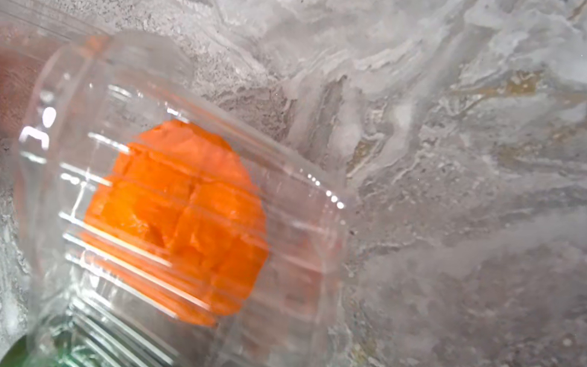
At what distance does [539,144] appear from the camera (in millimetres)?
144

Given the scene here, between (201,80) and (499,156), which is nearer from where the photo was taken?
(499,156)

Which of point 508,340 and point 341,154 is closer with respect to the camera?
point 508,340

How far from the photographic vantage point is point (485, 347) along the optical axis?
0.14 meters

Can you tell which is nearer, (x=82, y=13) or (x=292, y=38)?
(x=292, y=38)

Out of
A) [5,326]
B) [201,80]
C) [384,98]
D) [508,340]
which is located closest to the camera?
[508,340]

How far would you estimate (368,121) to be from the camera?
6.45 inches

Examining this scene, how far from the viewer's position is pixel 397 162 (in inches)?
6.23

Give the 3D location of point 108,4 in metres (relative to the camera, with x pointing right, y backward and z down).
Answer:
(-0.110, -0.227, -0.099)

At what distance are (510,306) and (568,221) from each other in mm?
30

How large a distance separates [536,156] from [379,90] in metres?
0.06

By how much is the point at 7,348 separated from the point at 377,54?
0.857 feet

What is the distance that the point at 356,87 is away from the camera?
16.7cm

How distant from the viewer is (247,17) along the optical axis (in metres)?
0.19

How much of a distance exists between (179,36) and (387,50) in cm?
10.5

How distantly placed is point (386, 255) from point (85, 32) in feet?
0.69

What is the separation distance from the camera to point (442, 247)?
15.0 cm

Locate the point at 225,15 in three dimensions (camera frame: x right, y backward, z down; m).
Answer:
(-0.034, -0.195, -0.076)

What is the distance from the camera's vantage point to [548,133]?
143 millimetres

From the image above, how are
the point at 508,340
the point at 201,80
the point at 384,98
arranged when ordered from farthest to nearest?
1. the point at 201,80
2. the point at 384,98
3. the point at 508,340

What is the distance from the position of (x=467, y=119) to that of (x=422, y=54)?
0.03 m

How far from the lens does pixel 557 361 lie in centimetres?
13.5

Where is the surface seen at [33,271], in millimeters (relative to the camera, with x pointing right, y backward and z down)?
(-158, -223, 50)
